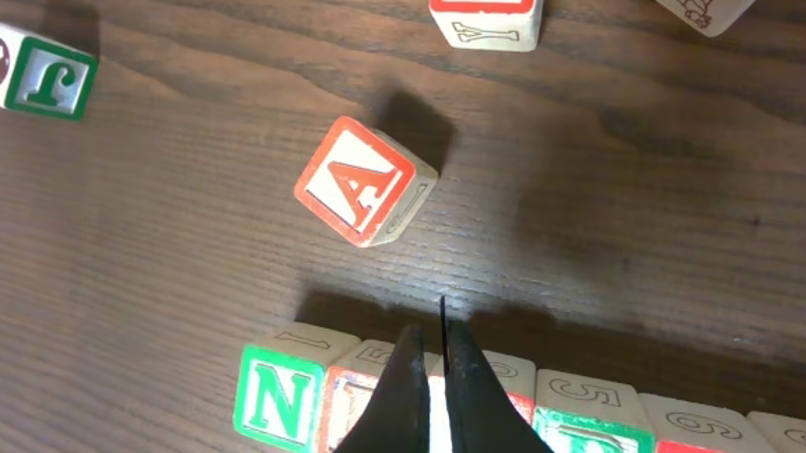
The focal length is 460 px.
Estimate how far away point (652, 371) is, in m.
0.141
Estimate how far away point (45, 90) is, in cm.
18.5
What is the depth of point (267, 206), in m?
0.177
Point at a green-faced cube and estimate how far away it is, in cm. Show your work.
Pixel: (39, 73)
Edge pixels: (18, 109), (42, 36)
Size in the image = √((42 − 18)² + (109 − 36)²) = 77 px
Real size ≈ 3.1 cm
Distance = focal length × real size ÷ size in the image = 460 × 3.1 ÷ 77 = 18.5 cm
